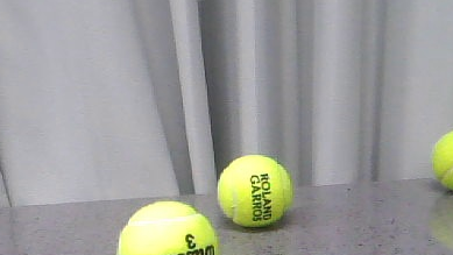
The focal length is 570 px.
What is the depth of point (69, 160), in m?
0.656
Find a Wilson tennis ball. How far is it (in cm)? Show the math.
Pixel: (167, 246)
Edge pixels: (118, 251), (217, 251)
Size in pixels = 217 - 118 = 99 px
Actual size: about 6.5 cm
Depth = focal length * actual size / size in pixels = 570 * 6.5 / 99 = 37.4 cm
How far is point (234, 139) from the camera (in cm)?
67.0
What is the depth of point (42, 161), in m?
0.656
